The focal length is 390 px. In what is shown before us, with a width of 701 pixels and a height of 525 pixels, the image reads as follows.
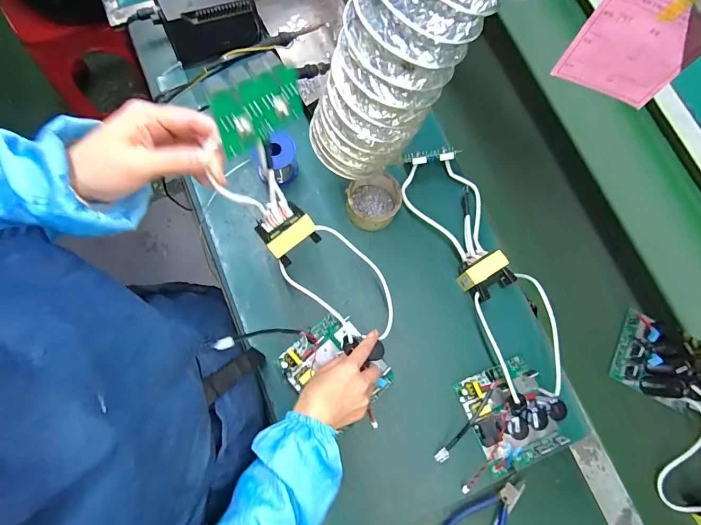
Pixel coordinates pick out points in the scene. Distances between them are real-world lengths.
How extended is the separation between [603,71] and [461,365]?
1.360 feet

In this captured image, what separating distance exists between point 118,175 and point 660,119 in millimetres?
836

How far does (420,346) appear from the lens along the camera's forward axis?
610mm

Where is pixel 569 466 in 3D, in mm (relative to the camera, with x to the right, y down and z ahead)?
(321, 300, 567)

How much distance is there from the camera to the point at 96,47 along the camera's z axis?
1.144 meters

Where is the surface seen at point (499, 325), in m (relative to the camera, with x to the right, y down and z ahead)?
(0.236, 0.099, 0.612)

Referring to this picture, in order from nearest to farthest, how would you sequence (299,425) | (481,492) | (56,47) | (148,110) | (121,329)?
(121,329)
(148,110)
(299,425)
(481,492)
(56,47)

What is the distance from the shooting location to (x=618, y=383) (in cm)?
60.6

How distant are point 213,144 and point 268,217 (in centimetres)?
18.5

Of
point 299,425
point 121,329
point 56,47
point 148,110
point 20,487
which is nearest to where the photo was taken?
point 20,487

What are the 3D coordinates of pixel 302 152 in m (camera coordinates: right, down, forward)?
(-0.083, -0.189, 0.662)

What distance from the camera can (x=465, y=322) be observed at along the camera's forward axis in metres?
0.602

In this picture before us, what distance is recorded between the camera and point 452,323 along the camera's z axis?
607 mm

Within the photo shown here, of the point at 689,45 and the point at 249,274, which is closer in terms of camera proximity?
the point at 689,45

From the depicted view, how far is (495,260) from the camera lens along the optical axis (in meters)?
0.573

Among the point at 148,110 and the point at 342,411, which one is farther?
the point at 342,411

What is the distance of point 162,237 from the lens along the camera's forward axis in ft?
4.658

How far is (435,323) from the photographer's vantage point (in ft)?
2.010

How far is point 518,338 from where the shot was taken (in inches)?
23.61

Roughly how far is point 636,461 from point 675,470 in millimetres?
52

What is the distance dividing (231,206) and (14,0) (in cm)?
95.1

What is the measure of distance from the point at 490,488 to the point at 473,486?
2.5 cm

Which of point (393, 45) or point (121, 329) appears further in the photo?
point (393, 45)
